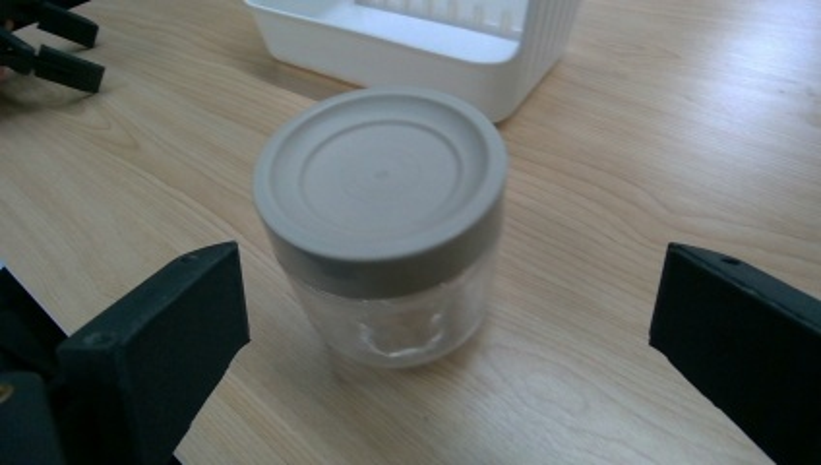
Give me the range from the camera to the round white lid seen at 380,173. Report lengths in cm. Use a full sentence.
Measured from the camera, the round white lid seen at 380,173 is 13.5cm away.

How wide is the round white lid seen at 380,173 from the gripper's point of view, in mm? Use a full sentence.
The width of the round white lid seen at 380,173 is 72mm.

